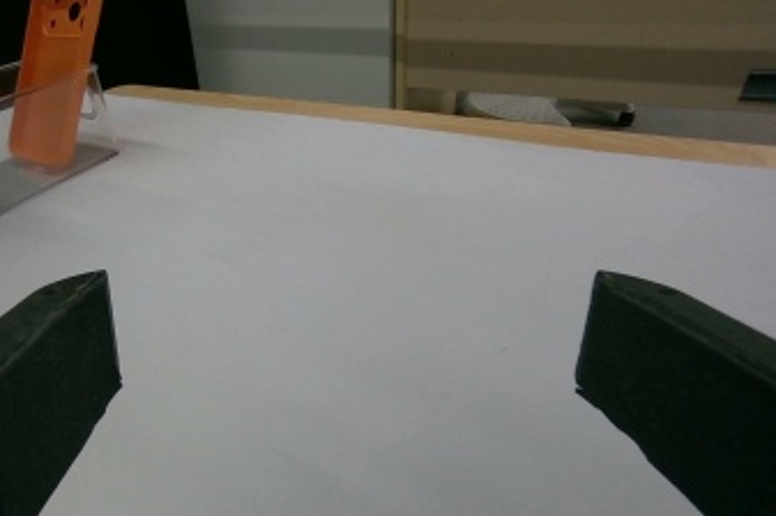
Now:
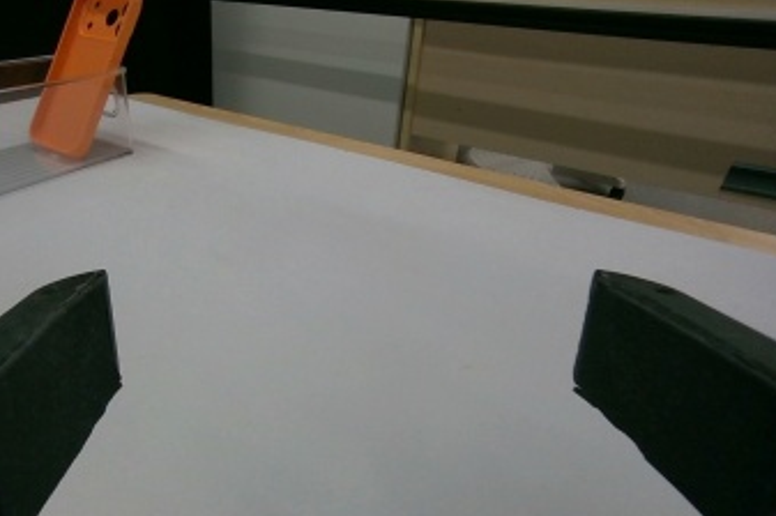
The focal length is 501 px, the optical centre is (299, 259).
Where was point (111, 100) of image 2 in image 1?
[87, 100]
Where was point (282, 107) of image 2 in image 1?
[270, 76]
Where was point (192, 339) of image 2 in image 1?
[203, 356]
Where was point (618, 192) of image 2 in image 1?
[627, 117]
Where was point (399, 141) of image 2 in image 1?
[395, 99]
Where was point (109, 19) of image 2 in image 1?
[71, 14]
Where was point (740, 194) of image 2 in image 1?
[762, 103]
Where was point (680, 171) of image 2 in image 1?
[693, 87]
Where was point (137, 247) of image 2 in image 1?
[134, 259]
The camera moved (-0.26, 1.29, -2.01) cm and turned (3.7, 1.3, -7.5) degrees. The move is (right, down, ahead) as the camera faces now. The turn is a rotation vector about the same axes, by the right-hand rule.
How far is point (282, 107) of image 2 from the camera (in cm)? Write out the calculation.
Match in image 1: (270, 76)
Lens distortion: small
Without the rotation = (270, 76) rotated by (-3.7, -1.3, 7.5) degrees = (281, 109)
Disparity in y = 109 − 107 = 2 px, too small to triangulate
Depth by eye ≈ 174.3 cm
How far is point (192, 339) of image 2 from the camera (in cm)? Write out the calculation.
Match in image 1: (203, 356)
Lens distortion: small
Without the rotation = (203, 356) rotated by (-3.7, -1.3, 7.5) degrees = (176, 376)
Disparity in y = 376 − 339 = 37 px
Pixels from centre = 376 − 259 = 117 px
Depth = (focal length × move down − pixels from centre × move ahead) ÷ disparity = (501 × 1.29 − 117 × (-2.01)) ÷ 37 = (646.29 − (-235.17)) ÷ 37 = 881.46 ÷ 37 = 23.8 cm
